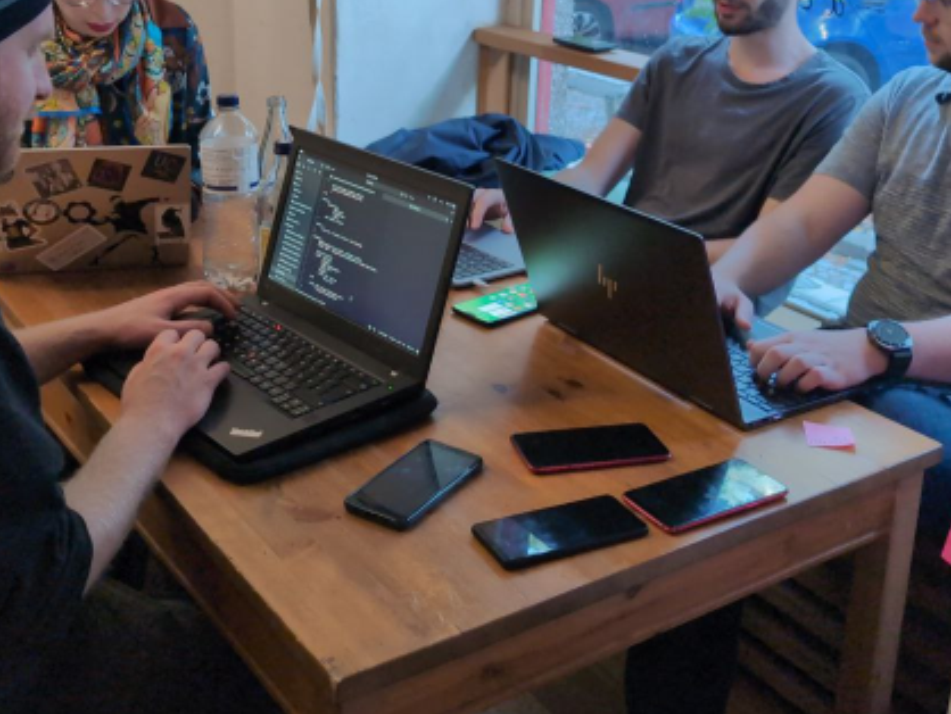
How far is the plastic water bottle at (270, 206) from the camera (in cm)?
174.0
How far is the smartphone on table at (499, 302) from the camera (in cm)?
152.0
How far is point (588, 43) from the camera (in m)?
2.617
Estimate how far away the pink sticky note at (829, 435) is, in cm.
120.8
